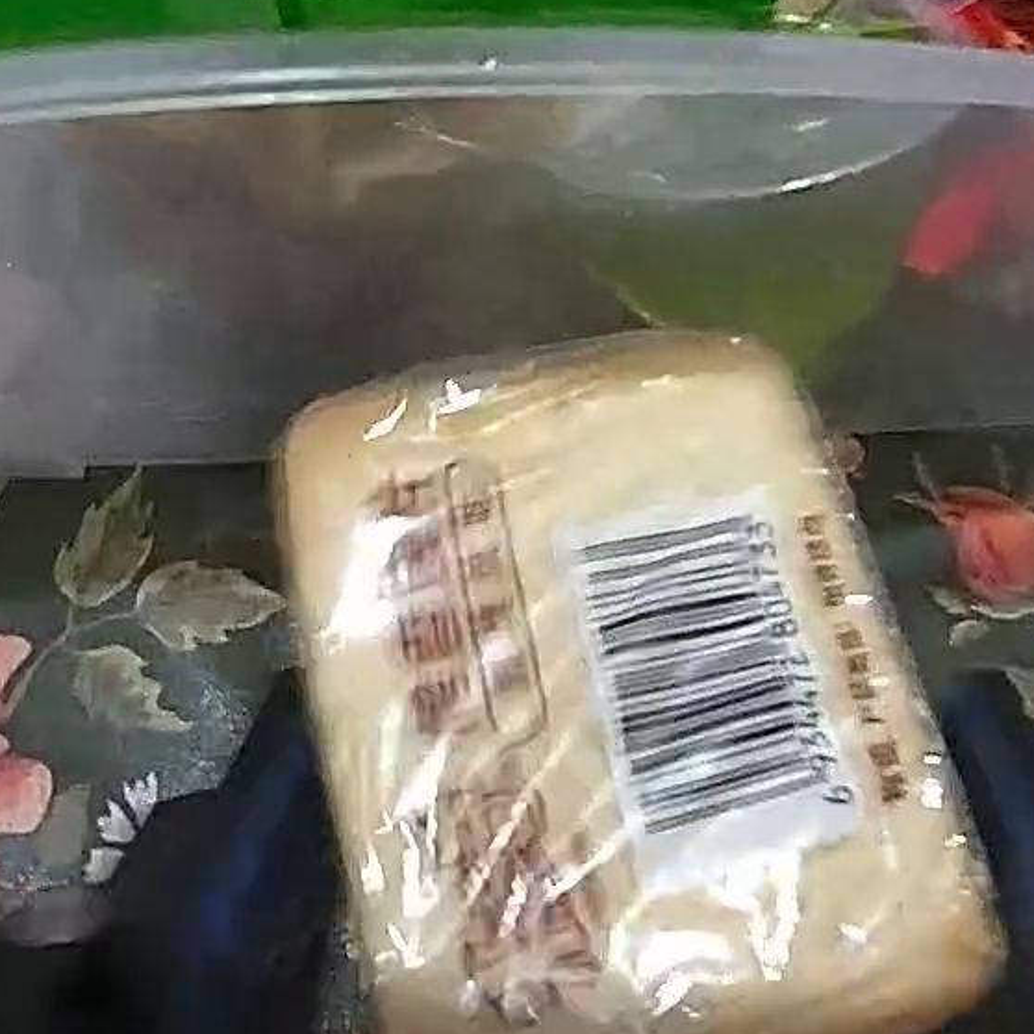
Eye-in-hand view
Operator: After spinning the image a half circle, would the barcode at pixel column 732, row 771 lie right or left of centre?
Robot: Left.
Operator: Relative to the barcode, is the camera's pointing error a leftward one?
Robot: Yes.
